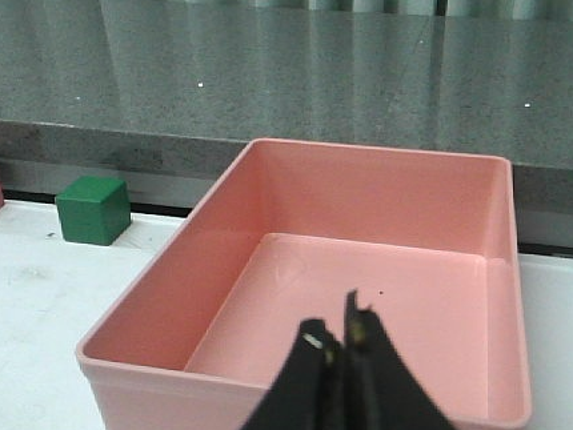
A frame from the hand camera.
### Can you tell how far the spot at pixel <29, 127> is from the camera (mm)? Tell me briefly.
From the viewpoint of this photo, the spot at pixel <29, 127> is 694 millimeters away.

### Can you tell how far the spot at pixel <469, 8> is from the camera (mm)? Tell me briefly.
From the viewpoint of this photo, the spot at pixel <469, 8> is 1125 millimeters away.

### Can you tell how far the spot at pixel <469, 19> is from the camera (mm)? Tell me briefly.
From the viewpoint of this photo, the spot at pixel <469, 19> is 1088 millimeters away.

